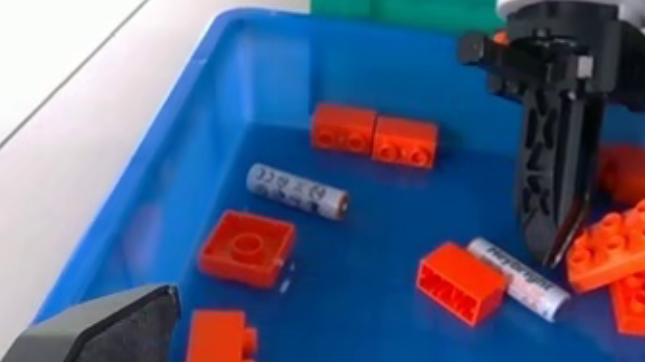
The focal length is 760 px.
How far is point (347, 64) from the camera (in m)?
0.369
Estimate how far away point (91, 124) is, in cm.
38.3
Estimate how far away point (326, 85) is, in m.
0.377
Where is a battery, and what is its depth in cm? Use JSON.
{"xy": [530, 287], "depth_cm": 29.9}
